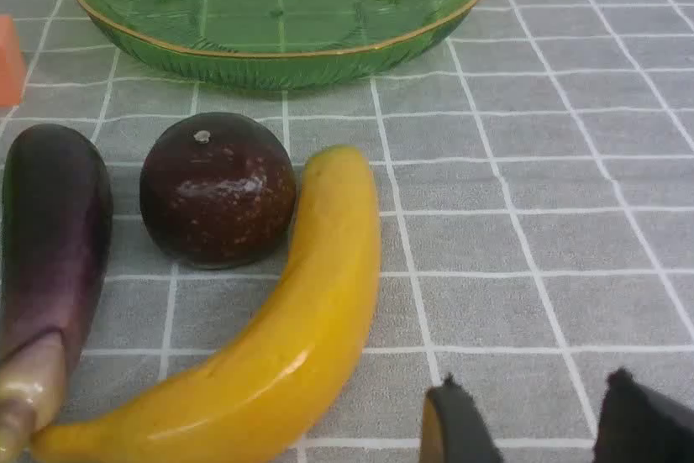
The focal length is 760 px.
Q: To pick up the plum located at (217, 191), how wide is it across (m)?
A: 0.065 metres
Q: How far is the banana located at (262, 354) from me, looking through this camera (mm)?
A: 237 millimetres
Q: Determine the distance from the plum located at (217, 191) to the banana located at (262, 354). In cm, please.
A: 8.4 centimetres
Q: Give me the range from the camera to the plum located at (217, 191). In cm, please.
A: 29.7 centimetres
